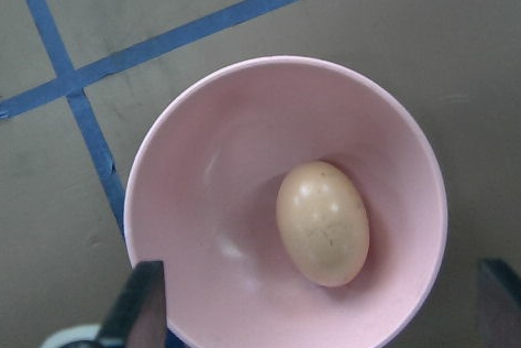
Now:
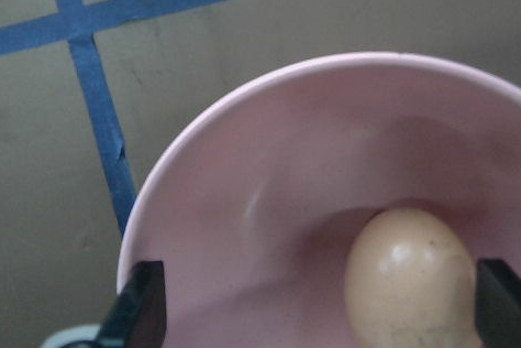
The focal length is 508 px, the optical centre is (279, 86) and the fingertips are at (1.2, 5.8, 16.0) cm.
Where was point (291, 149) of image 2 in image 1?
[228, 140]
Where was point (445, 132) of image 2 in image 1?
[323, 109]
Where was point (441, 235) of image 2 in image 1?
[328, 169]
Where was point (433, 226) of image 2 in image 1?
[324, 166]
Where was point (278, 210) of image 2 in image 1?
[228, 186]
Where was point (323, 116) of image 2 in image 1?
[243, 111]
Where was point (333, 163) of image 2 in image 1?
[257, 145]
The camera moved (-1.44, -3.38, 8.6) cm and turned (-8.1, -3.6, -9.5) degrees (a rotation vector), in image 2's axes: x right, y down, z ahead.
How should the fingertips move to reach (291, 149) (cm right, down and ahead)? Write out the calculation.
Match in image 1: (228, 140)
Lens distortion: small
Without the rotation = (228, 140) rotated by (8.1, 3.6, 9.5) degrees = (258, 62)
Disparity in y = 62 - 149 = -87 px
Pixels from centre = 62 - 86 = -24 px
Depth = (focal length * move down - pixels from centre * move ahead) / disparity = (508 * (-3.38) - (-24) * 8.6) / (-87) = (-1717.04 - (-206.4)) / (-87) = -1510.64 / (-87) = 17.4 cm
Right of the camera = (x - centre x) * depth / focal length = (291 - 279) * 17.4 / 508 = 0.4 cm
Down from the camera = (y - centre y) * depth / focal length = (149 - 86) * 17.4 / 508 = 2.2 cm
Offset = (right, down, depth) - fingertips = (0.4, 2.2, 17.4) - (1.2, 5.8, 16.0) = (-0.8, -3.6, 1.4) cm
Would the fingertips close on that exact spot? no
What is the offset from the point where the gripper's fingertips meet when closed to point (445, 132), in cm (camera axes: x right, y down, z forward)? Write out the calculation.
Match in image 1: (323, 109)
Lens distortion: small
Without the rotation = (323, 109) rotated by (8.1, 3.6, 9.5) degrees = (357, 47)
Disparity in x = 357 - 445 = -88 px
Pixels from centre = 357 - 279 = 78 px
Depth = (focal length * move right - pixels from centre * move ahead) / disparity = (508 * (-1.44) - 78 * 8.6) / (-88) = (-731.52 - 670.8) / (-88) = -1402.32 / (-88) = 15.9 cm
Right of the camera = (x - centre x) * depth / focal length = (445 - 279) * 15.9 / 508 = 5.2 cm
Down from the camera = (y - centre y) * depth / focal length = (132 - 86) * 15.9 / 508 = 1.4 cm
Offset = (right, down, depth) - fingertips = (5.2, 1.4, 15.9) - (1.2, 5.8, 16.0) = (4.0, -4.4, -0.1) cm
Would the fingertips close on that exact spot? no
